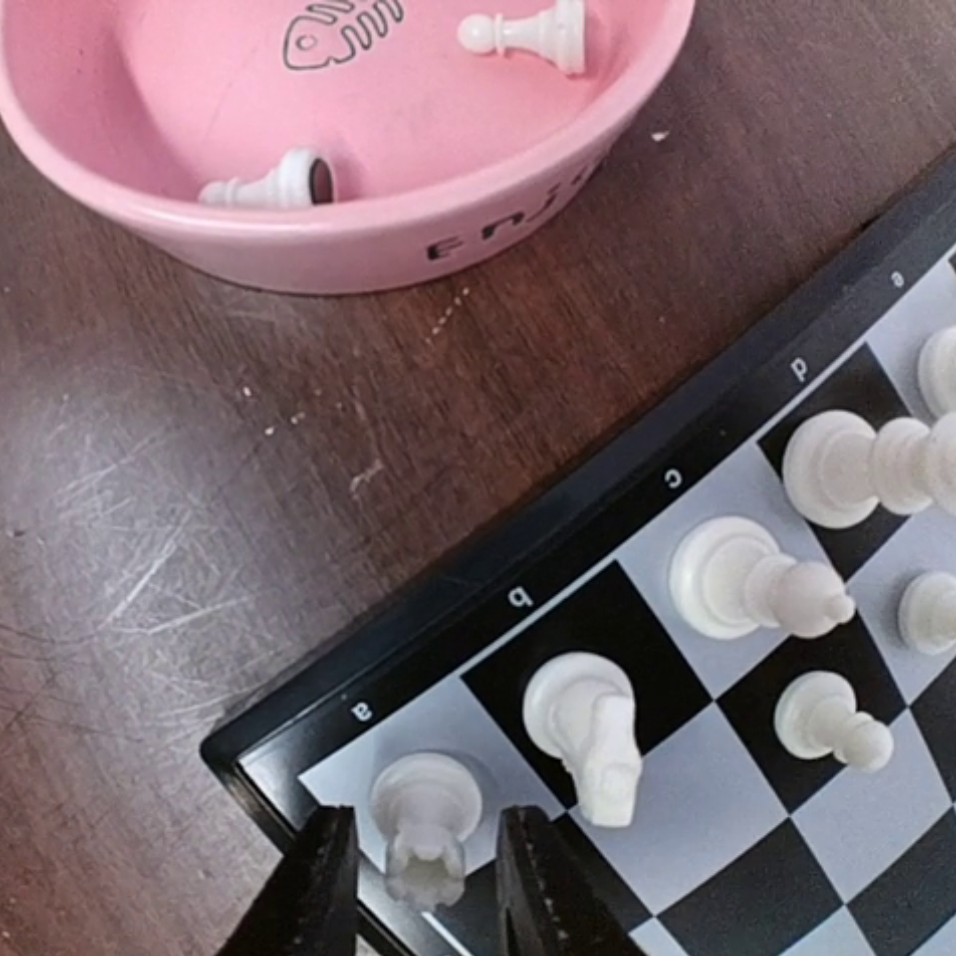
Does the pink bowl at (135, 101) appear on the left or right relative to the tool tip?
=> left
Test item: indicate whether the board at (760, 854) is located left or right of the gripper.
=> right
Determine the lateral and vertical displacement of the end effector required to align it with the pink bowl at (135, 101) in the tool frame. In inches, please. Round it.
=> left: 2, up: 4
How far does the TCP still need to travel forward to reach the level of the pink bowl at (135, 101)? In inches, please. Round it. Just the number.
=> 3
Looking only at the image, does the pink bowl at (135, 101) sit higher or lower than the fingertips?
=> higher
